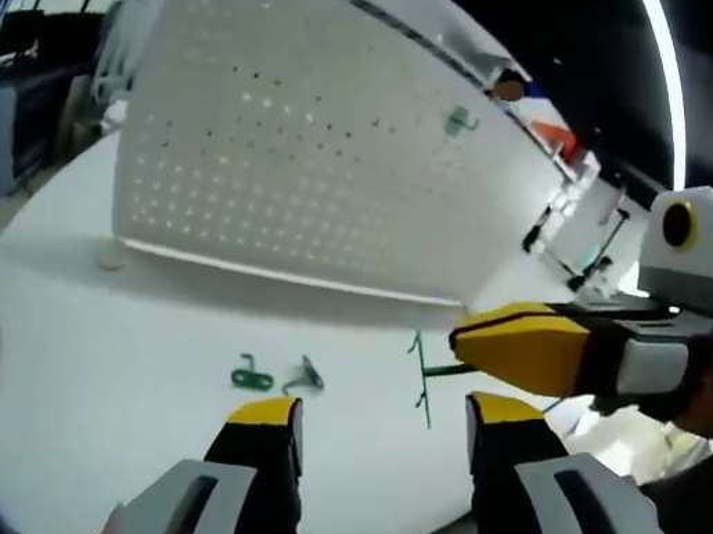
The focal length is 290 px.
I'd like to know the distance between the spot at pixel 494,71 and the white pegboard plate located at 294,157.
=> approx. 296.2 cm
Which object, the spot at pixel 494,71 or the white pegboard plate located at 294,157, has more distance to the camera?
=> the spot at pixel 494,71
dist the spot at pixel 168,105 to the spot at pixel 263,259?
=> approx. 24.7 cm
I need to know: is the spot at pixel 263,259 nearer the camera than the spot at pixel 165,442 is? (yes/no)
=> no
